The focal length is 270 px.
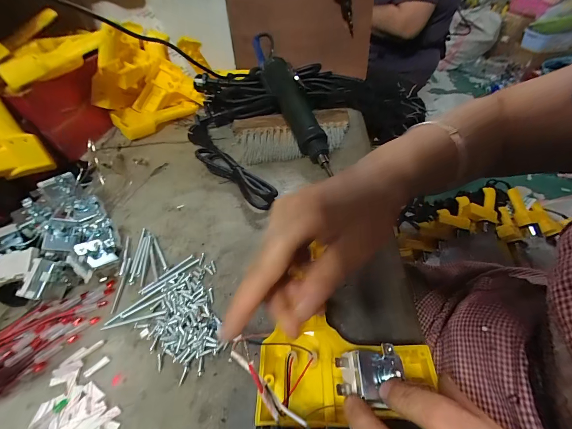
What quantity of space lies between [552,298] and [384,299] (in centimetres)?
11.8

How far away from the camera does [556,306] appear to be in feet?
0.647

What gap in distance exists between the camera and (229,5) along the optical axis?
1.791ft

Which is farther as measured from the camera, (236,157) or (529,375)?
(236,157)

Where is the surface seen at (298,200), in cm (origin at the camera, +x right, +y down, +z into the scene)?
(0.7, -0.8, 15.9)

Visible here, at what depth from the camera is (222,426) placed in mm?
194

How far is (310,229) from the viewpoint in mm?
155

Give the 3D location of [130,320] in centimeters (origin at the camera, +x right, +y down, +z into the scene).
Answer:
(-14.4, 9.8, 25.4)

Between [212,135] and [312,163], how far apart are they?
0.210 metres

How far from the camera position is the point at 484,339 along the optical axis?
275 mm

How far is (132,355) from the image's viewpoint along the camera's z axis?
0.234m

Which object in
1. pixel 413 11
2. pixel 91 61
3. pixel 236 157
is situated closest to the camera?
pixel 236 157

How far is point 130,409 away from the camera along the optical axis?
20.6 centimetres

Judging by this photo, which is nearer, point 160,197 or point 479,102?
point 479,102

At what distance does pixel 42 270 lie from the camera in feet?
0.862

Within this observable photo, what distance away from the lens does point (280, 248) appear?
15.2 cm

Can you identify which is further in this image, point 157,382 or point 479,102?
point 479,102

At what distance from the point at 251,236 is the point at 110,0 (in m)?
0.542

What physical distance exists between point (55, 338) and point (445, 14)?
4.384 feet

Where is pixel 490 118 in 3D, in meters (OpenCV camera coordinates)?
(0.196, -0.092, 0.262)

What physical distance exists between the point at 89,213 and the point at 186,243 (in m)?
0.137

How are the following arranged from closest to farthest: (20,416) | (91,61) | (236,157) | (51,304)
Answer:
1. (20,416)
2. (51,304)
3. (236,157)
4. (91,61)

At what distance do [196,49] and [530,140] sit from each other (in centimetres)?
52.0
